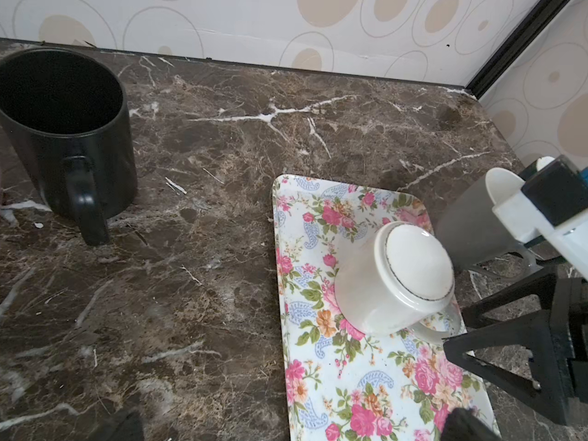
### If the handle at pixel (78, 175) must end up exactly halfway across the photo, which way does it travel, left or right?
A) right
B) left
A) right

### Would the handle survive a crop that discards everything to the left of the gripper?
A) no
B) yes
A) no

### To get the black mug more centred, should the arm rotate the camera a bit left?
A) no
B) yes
B) yes

